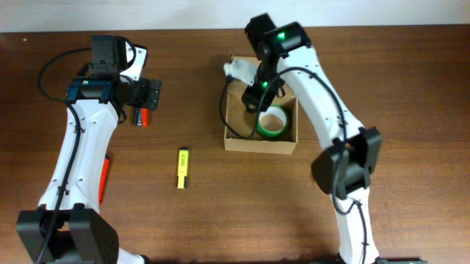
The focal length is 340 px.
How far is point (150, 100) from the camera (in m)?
0.743
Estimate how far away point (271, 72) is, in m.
0.669
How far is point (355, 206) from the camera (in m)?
0.601
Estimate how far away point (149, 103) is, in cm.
74.3
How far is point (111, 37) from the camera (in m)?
0.584
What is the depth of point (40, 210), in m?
0.416
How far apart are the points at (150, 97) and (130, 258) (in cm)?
33.4
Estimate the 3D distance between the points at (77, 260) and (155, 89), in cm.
40.3
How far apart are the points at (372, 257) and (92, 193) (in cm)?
54.0
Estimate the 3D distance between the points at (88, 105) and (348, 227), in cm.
50.0
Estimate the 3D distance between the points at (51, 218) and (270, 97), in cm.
48.3
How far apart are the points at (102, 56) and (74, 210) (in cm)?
28.6
